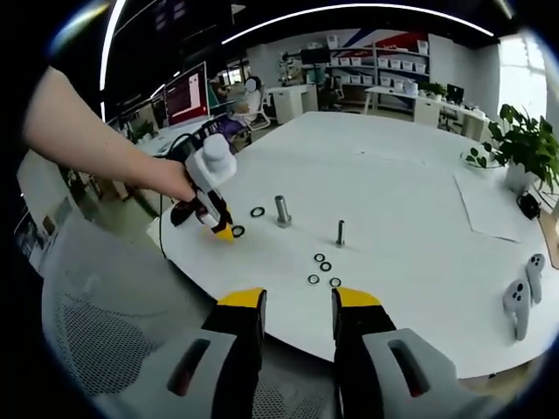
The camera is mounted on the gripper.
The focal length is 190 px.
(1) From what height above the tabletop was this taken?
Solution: Approximately 10.8 inches
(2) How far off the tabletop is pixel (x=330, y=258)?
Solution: Approximately 0.0 inches
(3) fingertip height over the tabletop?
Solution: Approximately 5.9 inches
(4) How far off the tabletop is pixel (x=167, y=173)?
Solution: Approximately 7.5 inches
